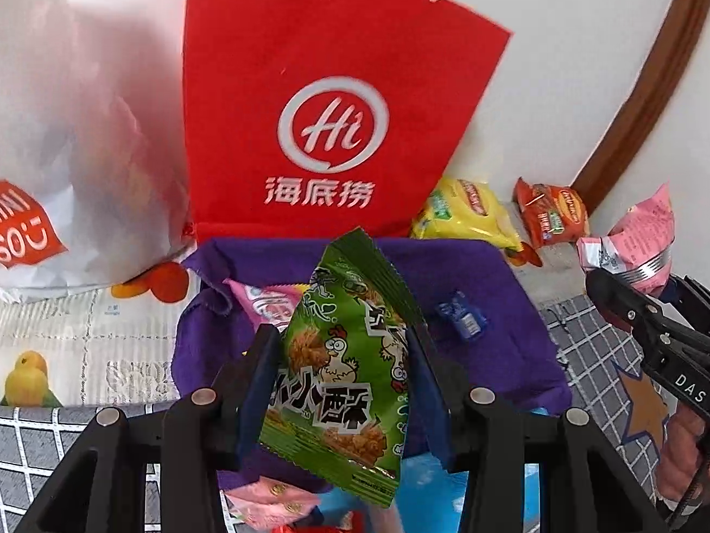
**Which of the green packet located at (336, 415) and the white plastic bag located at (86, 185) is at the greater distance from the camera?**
I'd go with the white plastic bag.

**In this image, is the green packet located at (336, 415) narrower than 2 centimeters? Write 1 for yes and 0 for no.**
0

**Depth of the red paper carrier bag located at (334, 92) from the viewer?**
21.8 centimeters from the camera.

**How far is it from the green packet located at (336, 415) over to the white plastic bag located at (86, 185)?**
Looks like 21.5 centimeters.

